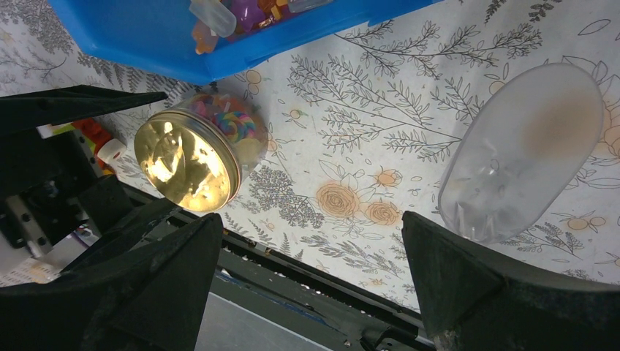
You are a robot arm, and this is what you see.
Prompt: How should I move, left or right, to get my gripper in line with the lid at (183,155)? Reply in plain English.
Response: From the hand's current position, the lid at (183,155) is to the left.

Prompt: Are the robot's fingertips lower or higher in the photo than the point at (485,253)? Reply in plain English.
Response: The robot's fingertips are higher in the photo.

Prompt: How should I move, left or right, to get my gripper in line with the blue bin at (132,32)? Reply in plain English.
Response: From the hand's current position, the blue bin at (132,32) is to the left.

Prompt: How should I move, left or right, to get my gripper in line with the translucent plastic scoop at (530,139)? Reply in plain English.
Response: From the hand's current position, the translucent plastic scoop at (530,139) is to the right.

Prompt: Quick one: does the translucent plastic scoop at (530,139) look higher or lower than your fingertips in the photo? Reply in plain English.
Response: In the photo, the translucent plastic scoop at (530,139) appears higher than the fingertips.

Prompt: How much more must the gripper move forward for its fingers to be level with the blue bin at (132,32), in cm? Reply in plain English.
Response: To be level with the blue bin at (132,32), the gripper must still advance 6.7 centimetres.

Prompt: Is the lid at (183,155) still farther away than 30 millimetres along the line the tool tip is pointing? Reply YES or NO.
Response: YES

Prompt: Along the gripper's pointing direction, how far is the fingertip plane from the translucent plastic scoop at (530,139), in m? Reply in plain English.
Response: Measured along the approach axis, the fingertips are short of the translucent plastic scoop at (530,139) by 0.068 metres.

